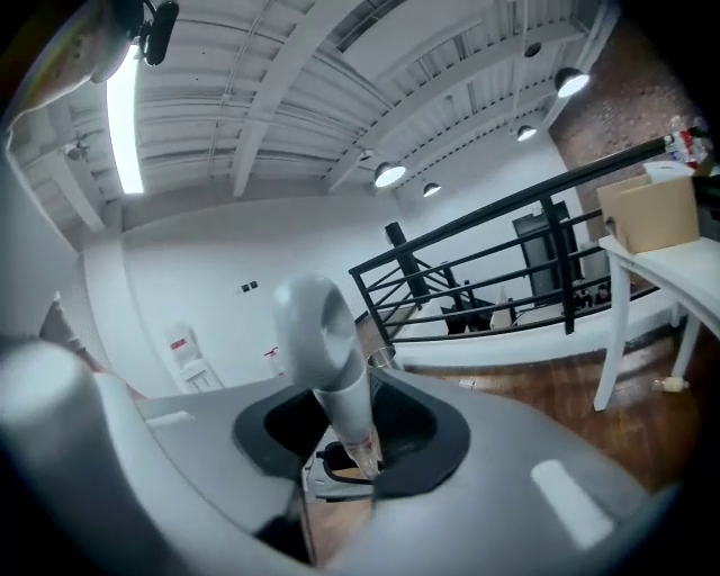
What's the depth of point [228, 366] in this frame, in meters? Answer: 1.684 meters
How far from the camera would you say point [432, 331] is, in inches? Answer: 80.8 inches
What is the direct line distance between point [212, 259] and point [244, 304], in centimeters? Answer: 73.8 centimeters
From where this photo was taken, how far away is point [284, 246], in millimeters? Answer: 2557 millimeters
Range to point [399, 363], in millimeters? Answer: 1188 millimeters
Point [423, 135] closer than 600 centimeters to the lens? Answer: Yes
